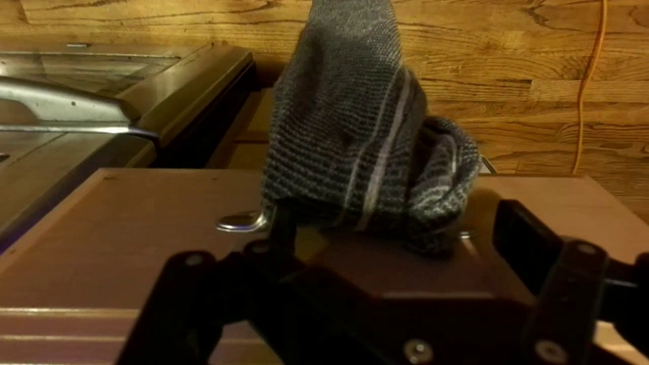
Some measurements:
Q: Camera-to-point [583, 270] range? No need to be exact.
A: Roughly 100 millimetres from the viewpoint.
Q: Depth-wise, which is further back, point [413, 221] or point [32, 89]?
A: That would be point [32, 89].
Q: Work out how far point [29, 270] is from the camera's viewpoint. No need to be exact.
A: 153 millimetres or so.
